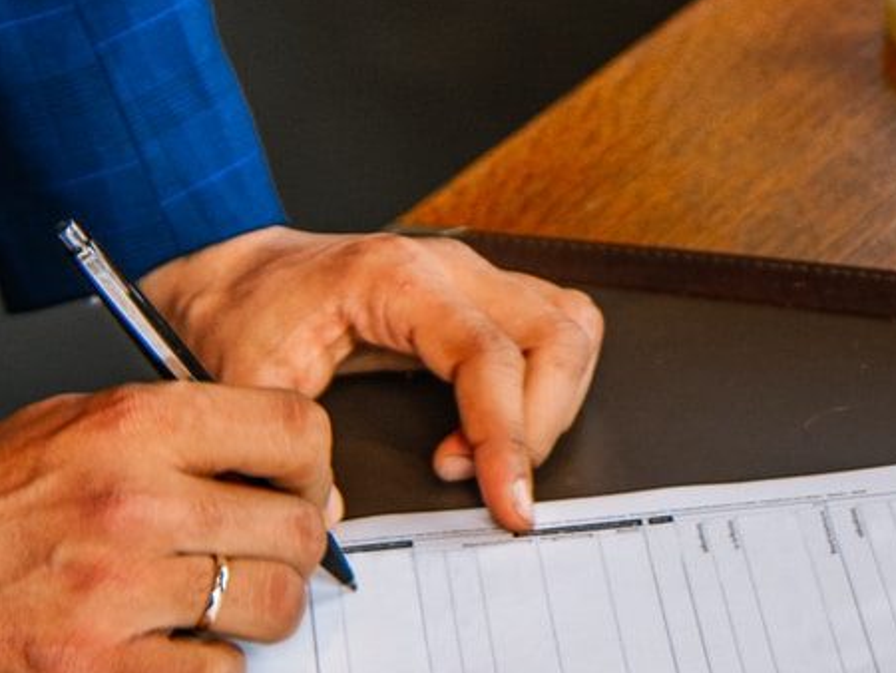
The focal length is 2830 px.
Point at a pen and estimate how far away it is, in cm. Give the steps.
Location: (164, 345)
Edges: (64, 222), (355, 588)
Size in the image = √((355 - 64)² + (588 - 222)²) = 468 px
True size ≈ 10.9 cm
Distance = focal length · true size / size in the image = 2830 · 10.9 / 468 = 65.9 cm
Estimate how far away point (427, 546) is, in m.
0.666
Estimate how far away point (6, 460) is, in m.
0.668
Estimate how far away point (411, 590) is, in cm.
65.5
